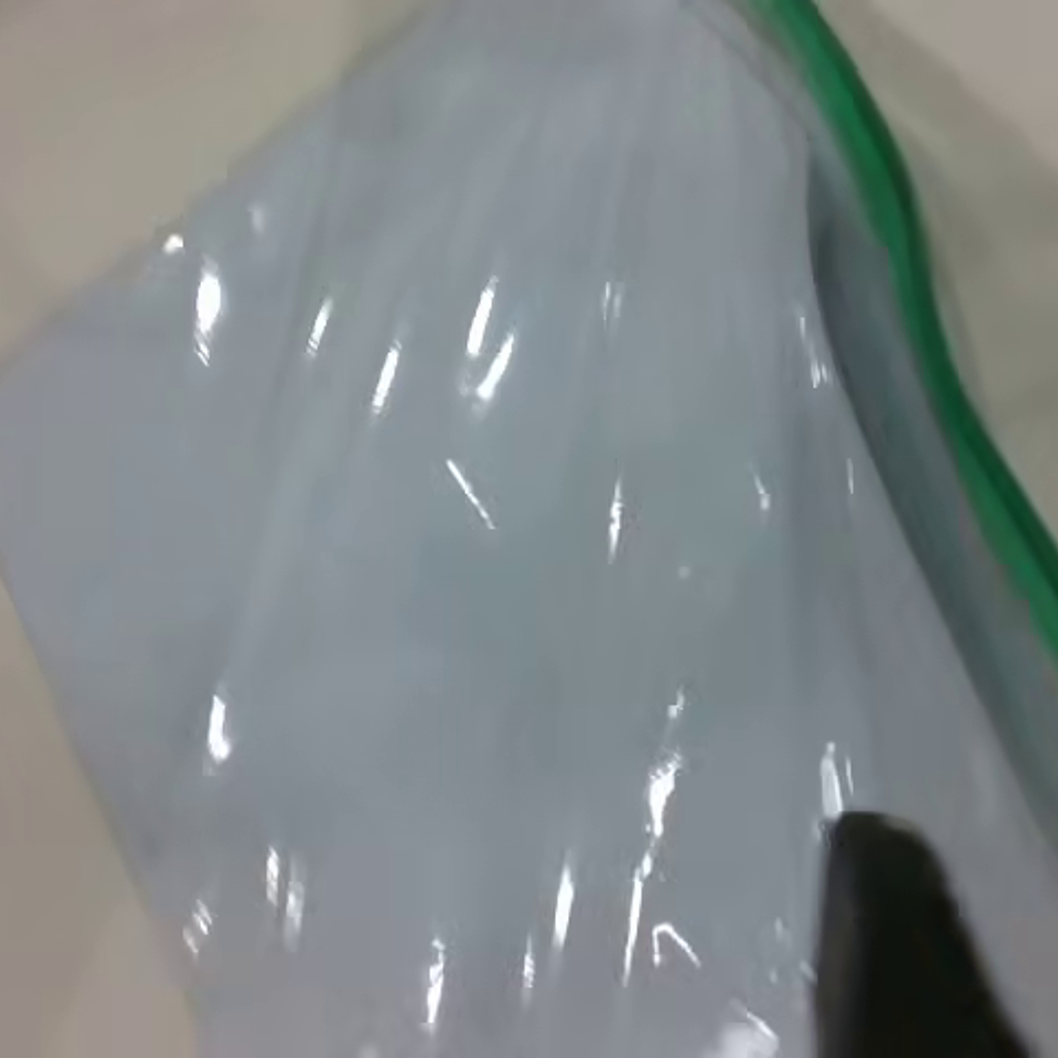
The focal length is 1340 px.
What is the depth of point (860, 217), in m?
0.278
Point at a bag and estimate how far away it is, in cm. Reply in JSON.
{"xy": [450, 620], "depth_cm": 29.3}
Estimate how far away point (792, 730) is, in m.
0.258
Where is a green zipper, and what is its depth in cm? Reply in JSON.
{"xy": [977, 463], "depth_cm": 25.6}
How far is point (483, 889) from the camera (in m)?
0.275
